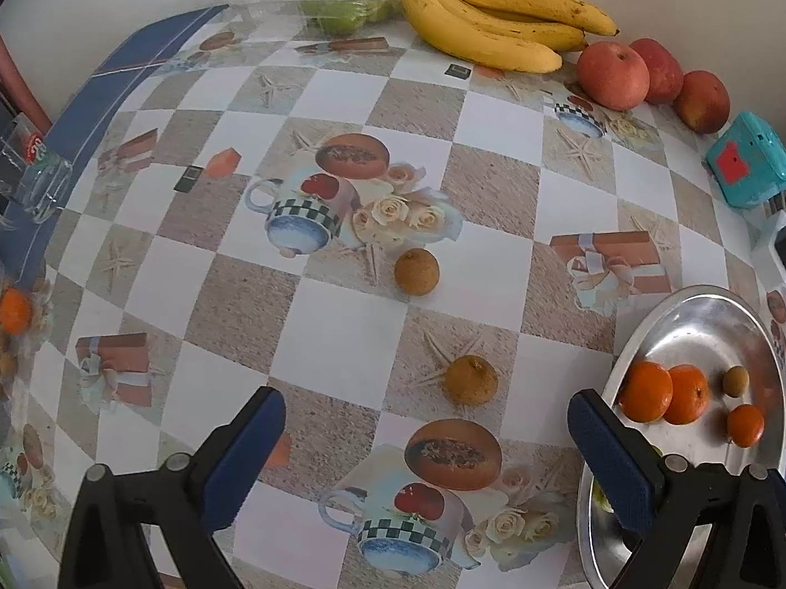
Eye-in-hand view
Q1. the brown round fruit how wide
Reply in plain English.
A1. Just about 2.7cm.

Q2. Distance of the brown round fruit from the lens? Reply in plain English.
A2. Somewhere near 16.0cm.

